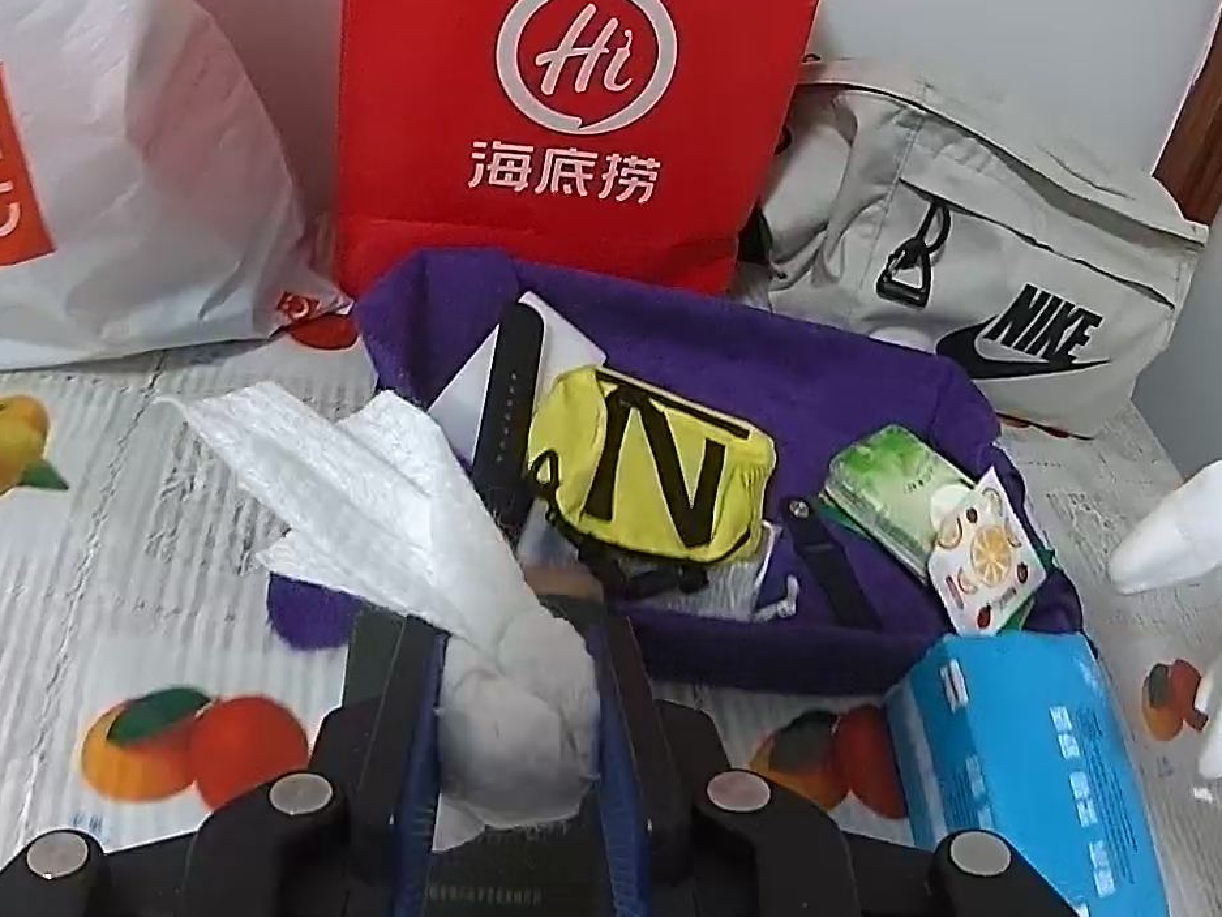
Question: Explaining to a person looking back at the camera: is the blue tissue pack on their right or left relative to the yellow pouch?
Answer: left

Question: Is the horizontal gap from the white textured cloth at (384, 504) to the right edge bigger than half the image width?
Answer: yes

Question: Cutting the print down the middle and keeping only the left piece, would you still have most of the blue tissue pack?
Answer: no

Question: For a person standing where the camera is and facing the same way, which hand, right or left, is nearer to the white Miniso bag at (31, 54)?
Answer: left

